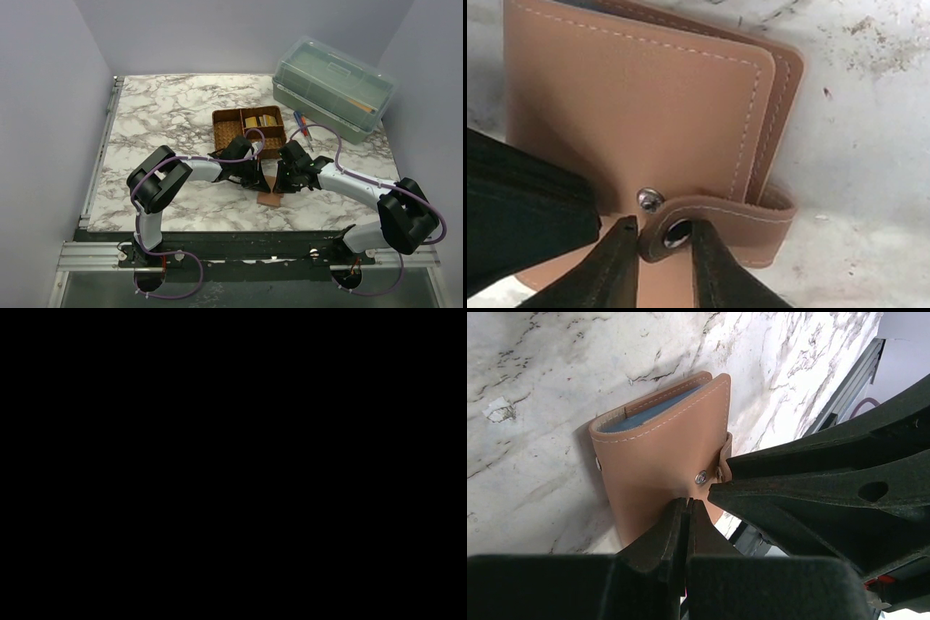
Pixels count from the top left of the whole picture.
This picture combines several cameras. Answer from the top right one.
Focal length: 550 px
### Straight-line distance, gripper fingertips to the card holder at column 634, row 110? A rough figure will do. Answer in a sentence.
The card holder at column 634, row 110 is 0.04 metres away.

